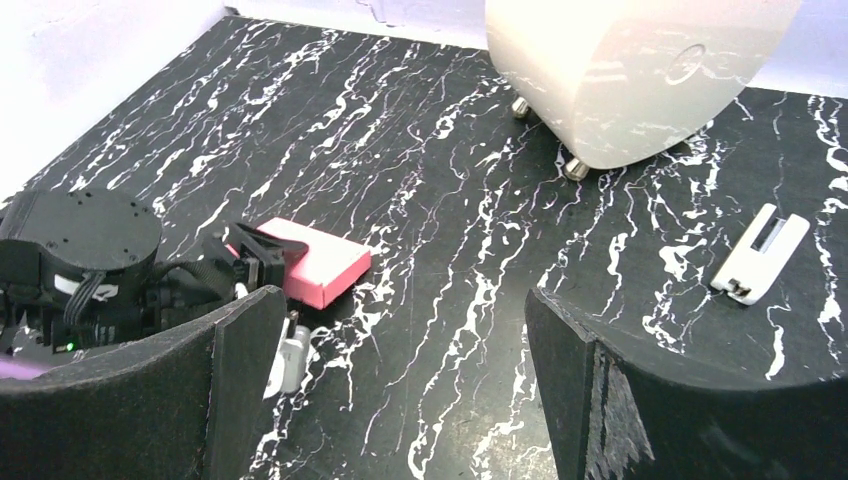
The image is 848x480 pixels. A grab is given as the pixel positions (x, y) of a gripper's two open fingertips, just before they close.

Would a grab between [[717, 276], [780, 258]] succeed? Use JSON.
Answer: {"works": false, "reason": "too_narrow"}

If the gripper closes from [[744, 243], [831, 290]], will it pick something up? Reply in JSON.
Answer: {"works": false, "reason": "finger_hits_object"}

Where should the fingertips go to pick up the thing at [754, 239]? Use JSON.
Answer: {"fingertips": [[720, 243], [788, 278]]}

